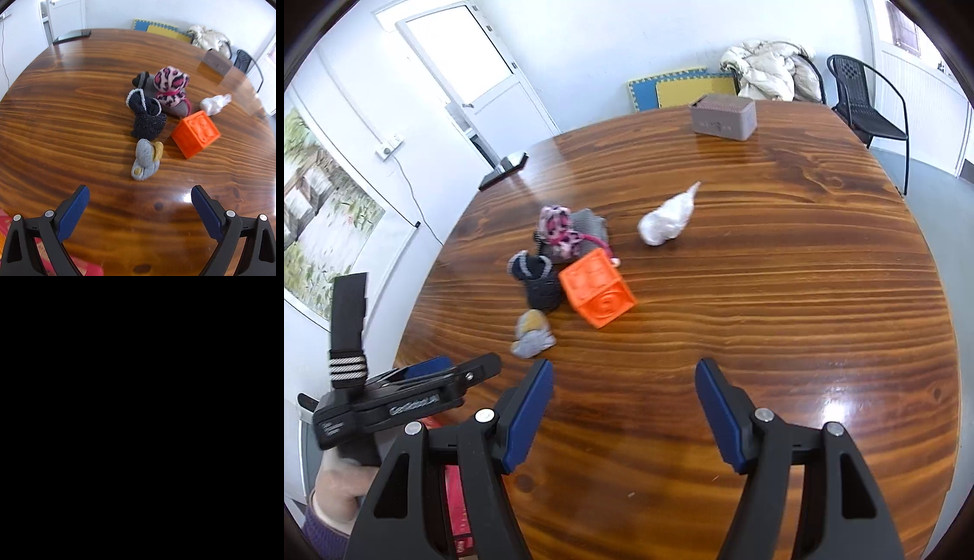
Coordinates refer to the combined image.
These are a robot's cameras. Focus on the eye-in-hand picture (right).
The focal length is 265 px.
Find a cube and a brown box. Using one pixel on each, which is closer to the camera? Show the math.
Cube: at (597, 289), depth ≈ 23.0 cm
Brown box: at (724, 116), depth ≈ 32.0 cm
Depths: 23.0 < 32.0
Answer: cube
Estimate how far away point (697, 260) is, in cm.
26.2
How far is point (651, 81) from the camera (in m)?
1.153
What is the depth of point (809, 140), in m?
0.296
